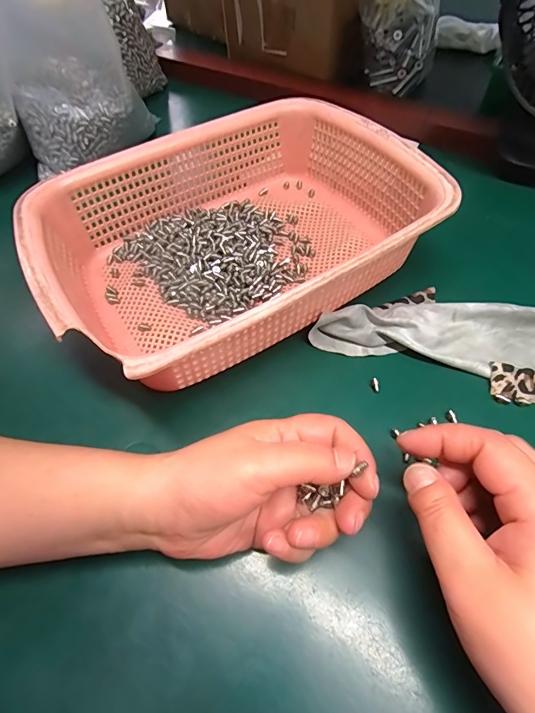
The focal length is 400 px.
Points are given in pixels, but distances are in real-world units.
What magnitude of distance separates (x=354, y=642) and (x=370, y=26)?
1.993 feet

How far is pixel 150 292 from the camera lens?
1.086 feet

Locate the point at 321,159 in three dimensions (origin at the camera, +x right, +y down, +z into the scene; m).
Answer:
(0.053, -0.194, 0.390)

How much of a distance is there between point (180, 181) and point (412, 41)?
0.346 meters

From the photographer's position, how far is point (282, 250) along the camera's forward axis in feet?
1.192

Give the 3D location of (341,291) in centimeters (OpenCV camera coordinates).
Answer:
(5.4, -4.7, 28.9)

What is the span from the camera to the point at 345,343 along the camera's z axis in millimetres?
310

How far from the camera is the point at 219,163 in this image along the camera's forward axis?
380 millimetres

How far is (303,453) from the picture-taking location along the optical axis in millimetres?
193

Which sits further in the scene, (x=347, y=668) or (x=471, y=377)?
(x=471, y=377)

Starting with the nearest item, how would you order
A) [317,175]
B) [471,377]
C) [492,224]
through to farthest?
1. [471,377]
2. [317,175]
3. [492,224]

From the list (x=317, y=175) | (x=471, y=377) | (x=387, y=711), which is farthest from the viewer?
(x=317, y=175)

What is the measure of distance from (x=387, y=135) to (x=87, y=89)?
30.1 cm

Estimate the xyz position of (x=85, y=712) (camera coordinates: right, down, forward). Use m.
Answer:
(-0.087, 0.170, 0.194)

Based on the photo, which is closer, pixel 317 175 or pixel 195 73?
pixel 317 175

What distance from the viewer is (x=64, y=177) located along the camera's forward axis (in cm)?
31.6

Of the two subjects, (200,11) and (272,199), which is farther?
(200,11)

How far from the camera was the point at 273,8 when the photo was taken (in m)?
0.479

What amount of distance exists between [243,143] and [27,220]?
206 mm

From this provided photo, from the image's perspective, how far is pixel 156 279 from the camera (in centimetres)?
33.6

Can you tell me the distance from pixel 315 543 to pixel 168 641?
9.4 cm

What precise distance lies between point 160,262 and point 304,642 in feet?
0.950

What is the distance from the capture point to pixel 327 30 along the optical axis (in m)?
0.460
